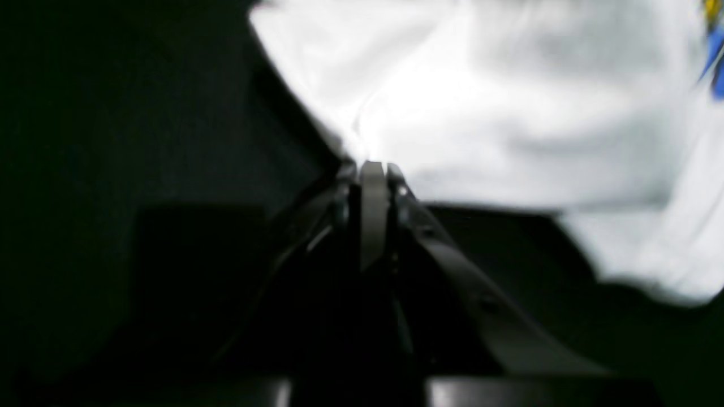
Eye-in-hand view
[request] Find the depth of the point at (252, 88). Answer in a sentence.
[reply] The estimated depth of the point at (252, 88) from the camera is 12.3 cm.
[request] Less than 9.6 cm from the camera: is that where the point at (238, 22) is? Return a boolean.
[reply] false
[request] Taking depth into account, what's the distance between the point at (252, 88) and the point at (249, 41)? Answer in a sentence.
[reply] The distance from the point at (252, 88) to the point at (249, 41) is 2.1 cm.
